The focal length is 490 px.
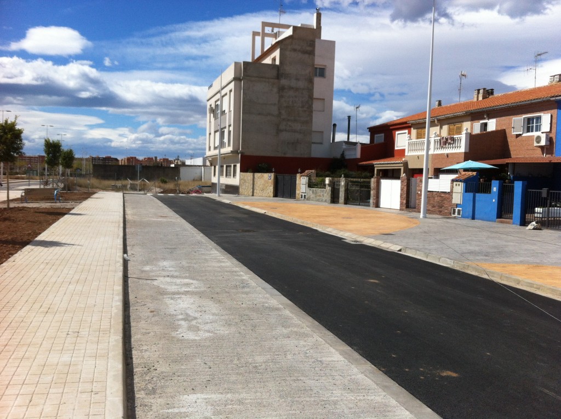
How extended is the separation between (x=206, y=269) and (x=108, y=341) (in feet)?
15.0

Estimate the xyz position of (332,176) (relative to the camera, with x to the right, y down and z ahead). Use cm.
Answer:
(441, -282, 4153)

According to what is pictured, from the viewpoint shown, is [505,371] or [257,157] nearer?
[505,371]

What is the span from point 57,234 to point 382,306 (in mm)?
9661

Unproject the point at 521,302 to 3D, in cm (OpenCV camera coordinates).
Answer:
(406, 156, 820)

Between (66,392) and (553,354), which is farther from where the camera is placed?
(553,354)

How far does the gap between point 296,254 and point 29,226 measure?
28.7 feet

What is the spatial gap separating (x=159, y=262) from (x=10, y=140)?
1138cm

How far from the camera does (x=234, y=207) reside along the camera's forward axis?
29.1 metres

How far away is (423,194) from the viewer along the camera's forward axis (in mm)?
22422

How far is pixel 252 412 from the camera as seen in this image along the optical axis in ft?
12.8

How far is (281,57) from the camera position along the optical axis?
151 feet

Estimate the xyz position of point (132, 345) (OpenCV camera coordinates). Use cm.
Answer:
(-163, 149, 536)

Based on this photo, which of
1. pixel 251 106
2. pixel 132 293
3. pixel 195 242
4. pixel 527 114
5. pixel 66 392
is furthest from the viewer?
pixel 251 106

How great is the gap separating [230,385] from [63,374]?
1437 millimetres

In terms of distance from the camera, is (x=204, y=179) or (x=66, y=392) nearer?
(x=66, y=392)

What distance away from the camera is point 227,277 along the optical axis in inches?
350

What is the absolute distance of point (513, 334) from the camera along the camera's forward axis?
6.36m

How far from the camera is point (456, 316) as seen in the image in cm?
705

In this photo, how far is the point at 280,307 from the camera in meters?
7.05

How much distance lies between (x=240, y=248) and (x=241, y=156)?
3472 cm

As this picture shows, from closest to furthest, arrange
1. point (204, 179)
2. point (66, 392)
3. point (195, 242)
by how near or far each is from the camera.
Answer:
point (66, 392) < point (195, 242) < point (204, 179)

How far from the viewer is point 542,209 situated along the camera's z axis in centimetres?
1867
